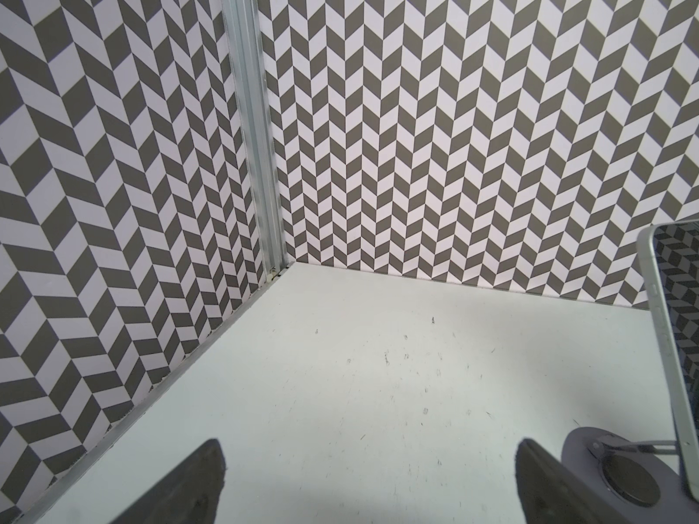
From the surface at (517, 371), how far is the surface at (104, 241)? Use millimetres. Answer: 425
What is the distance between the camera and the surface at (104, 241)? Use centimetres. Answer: 29.2
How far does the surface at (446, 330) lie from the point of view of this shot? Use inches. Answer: 13.9
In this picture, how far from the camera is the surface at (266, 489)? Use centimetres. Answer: 20.0
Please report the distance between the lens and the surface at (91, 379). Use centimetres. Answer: 28.6
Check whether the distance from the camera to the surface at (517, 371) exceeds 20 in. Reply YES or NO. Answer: NO
